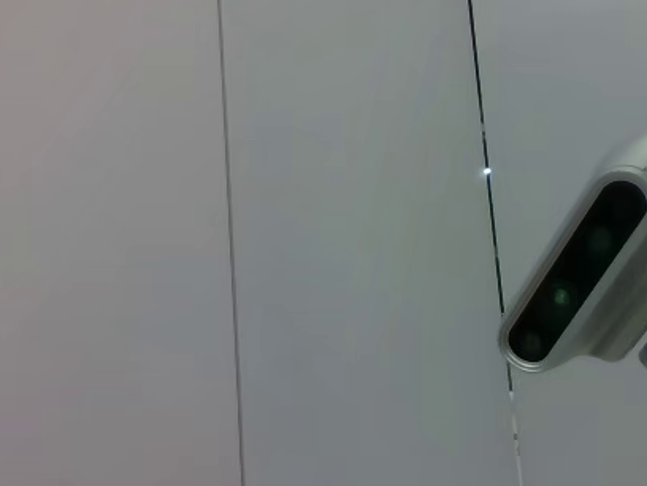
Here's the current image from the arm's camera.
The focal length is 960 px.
- point 395,156 range from camera: 30.7 in
- depth reading for the grey wall seen at 157,229: 21.6 in
